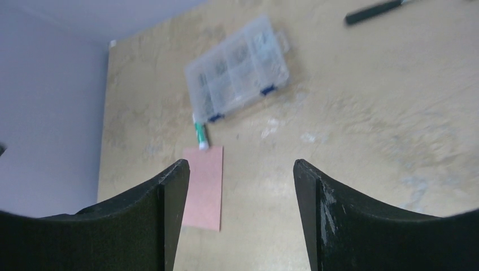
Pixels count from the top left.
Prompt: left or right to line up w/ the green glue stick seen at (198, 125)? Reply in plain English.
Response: The green glue stick seen at (198, 125) is positioned to the gripper's left.

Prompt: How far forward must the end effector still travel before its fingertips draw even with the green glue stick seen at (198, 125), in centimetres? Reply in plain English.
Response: The along-axis distance from the fingertips to the green glue stick seen at (198, 125) works out to 29.0 centimetres.

